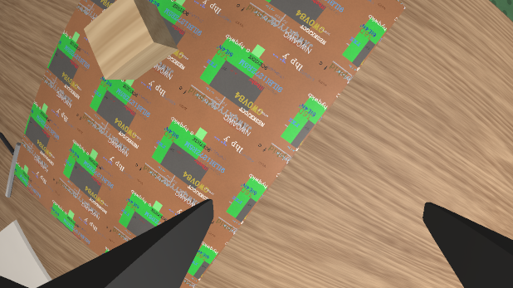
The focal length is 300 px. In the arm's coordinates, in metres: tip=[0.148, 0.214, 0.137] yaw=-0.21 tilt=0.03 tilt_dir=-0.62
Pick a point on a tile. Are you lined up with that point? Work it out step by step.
Tile: pixel (16, 257)
Going straight down, the gripper lands at: (315, 184)
Gap right in the picture ≈ -0.289 m
Gap up in the picture ≈ -0.091 m
Picture right, in the arm's axes = (cos(yaw), sin(yaw)) = (cos(-0.21), sin(-0.21)) = (0.978, -0.208)
Picture up, in the arm's axes = (-sin(yaw), cos(yaw)) = (0.208, 0.978)
Move = gap right · picture right + gap up · picture up = -0.289 · (0.978, -0.208) + (-0.091) · (0.208, 0.978) = (-0.302, -0.029) m
New position = tip + move = (0.148, 0.214) + (-0.302, -0.029) = (-0.154, 0.185) m
Distance to move = √((-0.302)² + (-0.029)²) = 0.303 m
Lined up (within 0.02 m)? 0.303 ≥ 0.02, so no
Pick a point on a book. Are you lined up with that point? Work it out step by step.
Book: pixel (200, 97)
Going straight down, the gripper lands at: (315, 184)
Gap right in the picture ≈ -0.063 m
Gap up in the picture ≈ 0.053 m
Picture right, in the arm's axes = (cos(yaw), sin(yaw)) = (cos(-0.21), sin(-0.21)) = (0.978, -0.208)
Picture up, in the arm's axes = (-sin(yaw), cos(yaw)) = (0.208, 0.978)
Move = gap right · picture right + gap up · picture up = -0.063 · (0.978, -0.208) + 0.053 · (0.208, 0.978) = (-0.051, 0.065) m
New position = tip + move = (0.148, 0.214) + (-0.051, 0.065) = (0.097, 0.279) m
Distance to move = √((-0.051)² + 0.065²) = 0.083 m
Lined up (within 0.02 m)? 0.083 ≥ 0.02, so no
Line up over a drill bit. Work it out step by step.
Drill bit: pixel (1, 135)
Going straight down, the gripper lands at: (315, 184)
Gap right in the picture ≈ -0.267 m
Gap up in the picture ≈ 0.031 m
Picture right, in the arm's axes = (cos(yaw), sin(yaw)) = (cos(-0.21), sin(-0.21)) = (0.978, -0.208)
Picture up, in the arm's axes = (-sin(yaw), cos(yaw)) = (0.208, 0.978)
Move = gap right · picture right + gap up · picture up = -0.267 · (0.978, -0.208) + 0.031 · (0.208, 0.978) = (-0.255, 0.086) m
New position = tip + move = (0.148, 0.214) + (-0.255, 0.086) = (-0.107, 0.300) m
Distance to move = √((-0.255)² + 0.086²) = 0.269 m
Already lined up (within 0.02 m)? 0.269 ≥ 0.02, so no
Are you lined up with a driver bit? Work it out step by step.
Driver bit: pixel (12, 168)
Going straight down, the gripper lands at: (315, 184)
Gap right in the picture ≈ -0.254 m
Gap up in the picture ≈ 0.002 m
Picture right, in the arm's axes = (cos(yaw), sin(yaw)) = (cos(-0.21), sin(-0.21)) = (0.978, -0.208)
Picture up, in the arm's axes = (-sin(yaw), cos(yaw)) = (0.208, 0.978)
Move = gap right · picture right + gap up · picture up = -0.254 · (0.978, -0.208) + 0.002 · (0.208, 0.978) = (-0.248, 0.055) m
New position = tip + move = (0.148, 0.214) + (-0.248, 0.055) = (-0.100, 0.269) m
Distance to move = √((-0.248)² + 0.055²) = 0.254 m
Lined up (within 0.02 m)? 0.254 ≥ 0.02, so no
